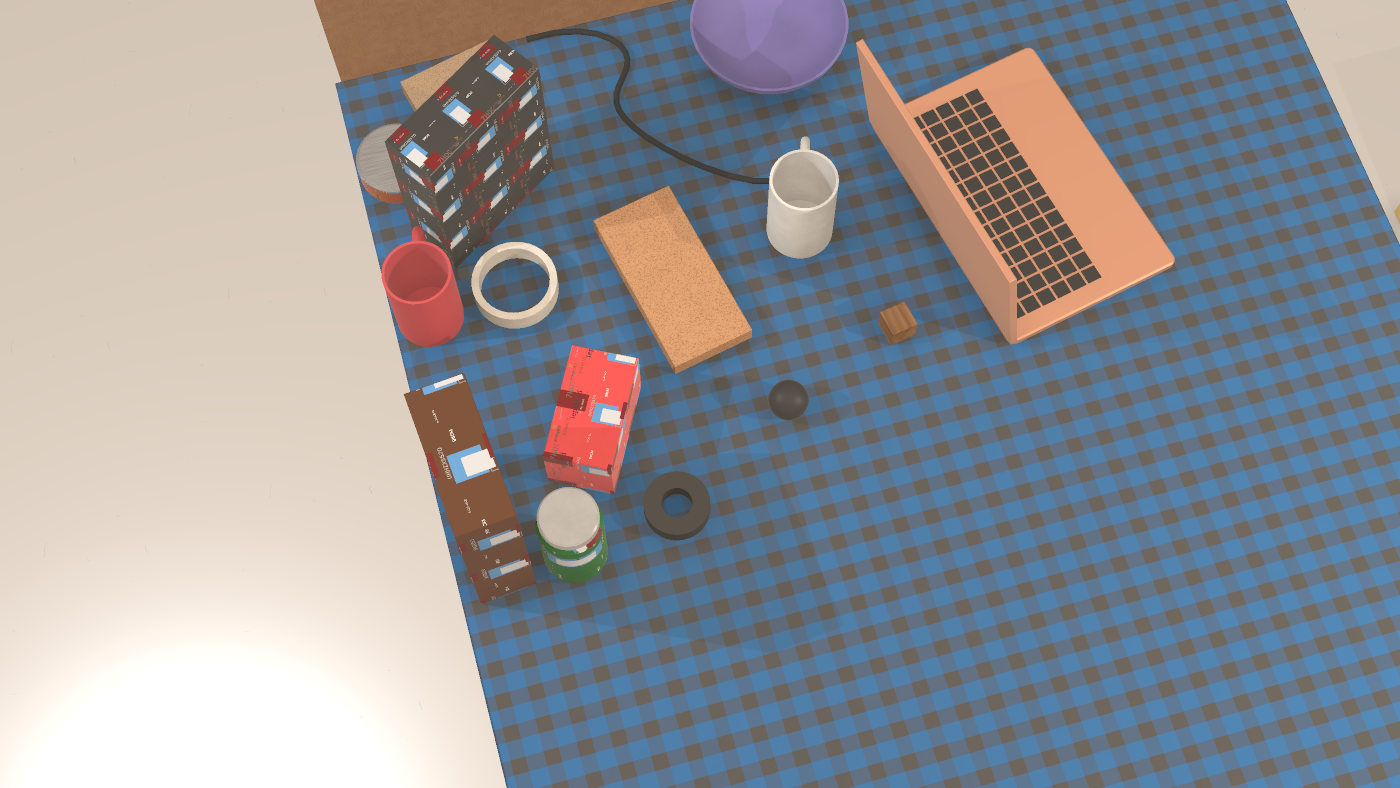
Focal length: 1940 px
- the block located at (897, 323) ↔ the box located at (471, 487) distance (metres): 0.5
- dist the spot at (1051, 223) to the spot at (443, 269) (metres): 0.7
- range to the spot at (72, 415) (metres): 3.0
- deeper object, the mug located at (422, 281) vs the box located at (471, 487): mug
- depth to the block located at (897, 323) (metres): 2.0
